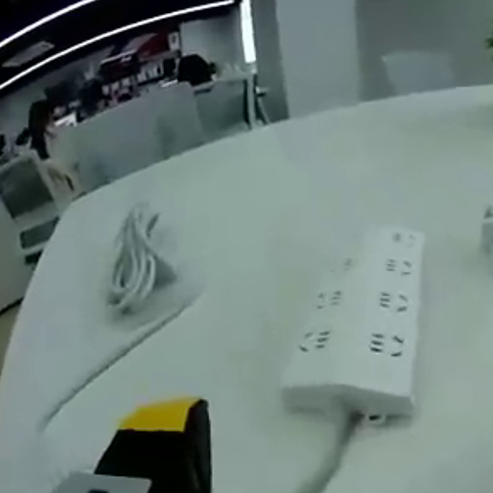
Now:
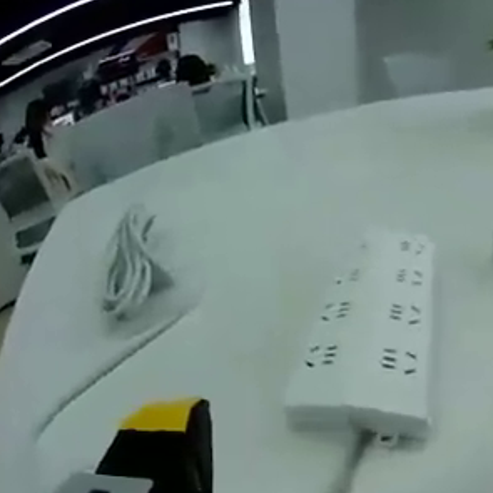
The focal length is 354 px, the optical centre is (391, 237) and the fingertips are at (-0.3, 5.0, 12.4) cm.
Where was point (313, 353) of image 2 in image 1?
[307, 338]
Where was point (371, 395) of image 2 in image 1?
[360, 376]
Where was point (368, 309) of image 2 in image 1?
[359, 298]
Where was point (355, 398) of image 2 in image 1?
[345, 379]
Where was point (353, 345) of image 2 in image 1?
[344, 330]
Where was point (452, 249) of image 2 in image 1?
[441, 241]
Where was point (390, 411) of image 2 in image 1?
[376, 391]
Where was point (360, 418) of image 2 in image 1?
[350, 400]
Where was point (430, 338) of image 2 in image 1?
[416, 324]
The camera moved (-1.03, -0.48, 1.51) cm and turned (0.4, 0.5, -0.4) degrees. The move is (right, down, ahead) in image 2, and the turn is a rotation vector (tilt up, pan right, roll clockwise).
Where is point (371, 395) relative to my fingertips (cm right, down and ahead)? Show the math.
In image 1: (360, 376)
Lens distortion: too large to triangulate
Estimated depth ≈ 19.8 cm
Right of the camera ≈ -1.2 cm
Down from the camera ≈ 9.5 cm
From the fingertips = (right, down, depth) - fingertips = (-1.2, 9.5, 19.8) - (-0.3, 5.0, 12.4) = (-0.9, 4.5, 7.4) cm
Would closing now pinch that exact spot? no
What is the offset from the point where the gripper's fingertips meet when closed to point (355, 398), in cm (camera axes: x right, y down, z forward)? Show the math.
In image 1: (345, 379)
Lens distortion: too large to triangulate
Estimated depth ≈ 19.4 cm
Right of the camera ≈ -2.1 cm
Down from the camera ≈ 9.6 cm
From the fingertips = (right, down, depth) - fingertips = (-2.1, 9.6, 19.4) - (-0.3, 5.0, 12.4) = (-1.8, 4.6, 7.0) cm
Would closing now pinch that exact spot? no
